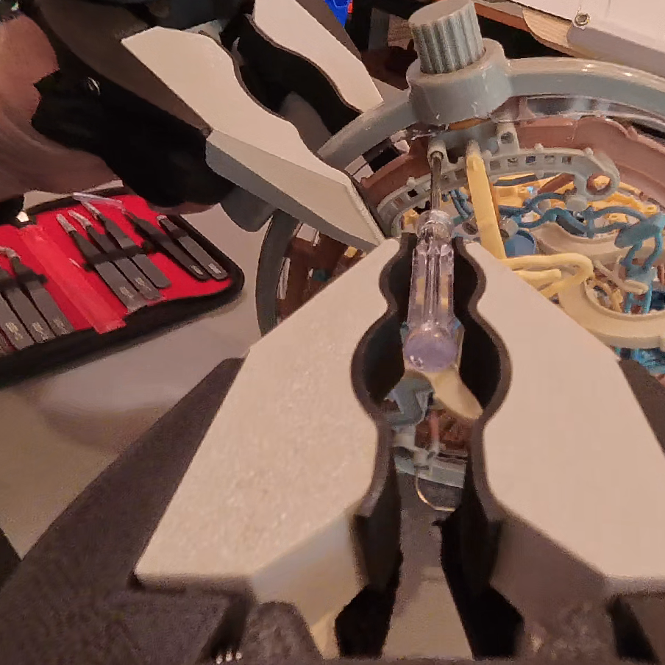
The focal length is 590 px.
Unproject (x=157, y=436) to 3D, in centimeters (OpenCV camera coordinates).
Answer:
(-2.2, 1.4, 8.6)

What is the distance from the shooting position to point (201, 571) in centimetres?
6.9

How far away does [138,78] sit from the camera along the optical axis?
0.185 metres

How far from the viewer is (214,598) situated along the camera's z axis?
0.217ft

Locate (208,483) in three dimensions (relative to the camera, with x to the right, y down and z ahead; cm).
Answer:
(-1.4, 1.8, 7.8)

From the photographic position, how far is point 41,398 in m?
0.350

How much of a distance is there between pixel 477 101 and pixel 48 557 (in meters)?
0.147

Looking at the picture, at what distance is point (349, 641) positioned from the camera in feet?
0.830

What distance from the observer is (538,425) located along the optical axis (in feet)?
0.259

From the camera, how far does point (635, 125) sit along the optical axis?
179mm

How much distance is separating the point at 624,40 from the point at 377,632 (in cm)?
42.5

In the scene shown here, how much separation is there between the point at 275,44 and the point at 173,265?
25.0 cm

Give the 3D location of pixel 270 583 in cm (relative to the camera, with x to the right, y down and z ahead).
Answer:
(-0.6, 2.7, 6.7)

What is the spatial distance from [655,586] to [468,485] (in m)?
0.025

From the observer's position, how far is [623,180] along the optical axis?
180mm

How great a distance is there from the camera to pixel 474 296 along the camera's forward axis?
10.8 cm
